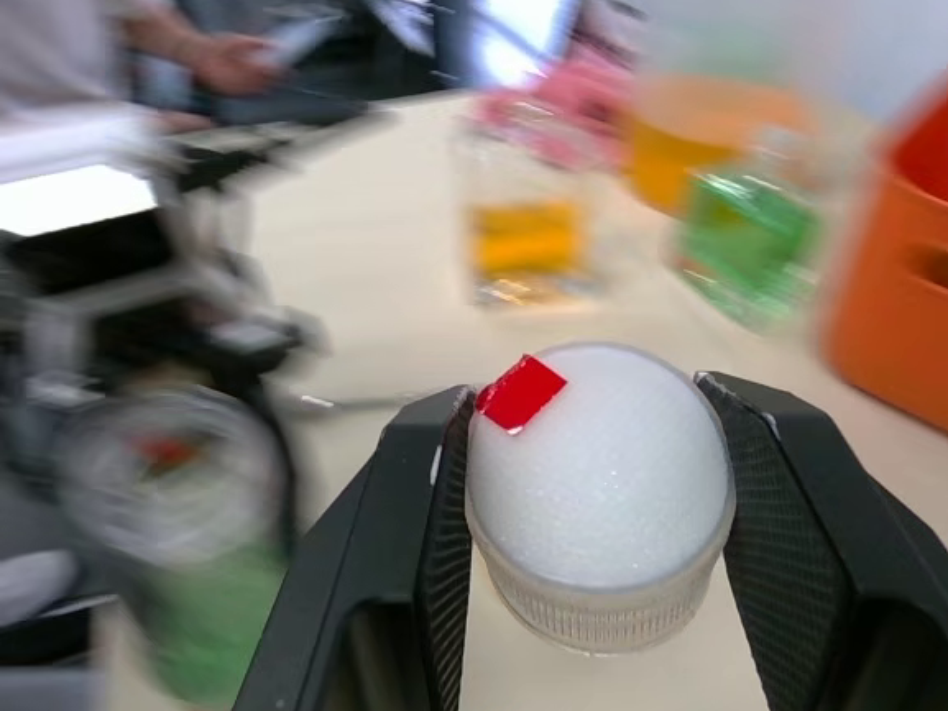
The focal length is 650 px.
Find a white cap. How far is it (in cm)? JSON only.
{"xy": [600, 486], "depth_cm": 8.1}
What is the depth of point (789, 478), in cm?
6.8
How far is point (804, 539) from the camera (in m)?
0.064
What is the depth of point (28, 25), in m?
0.880
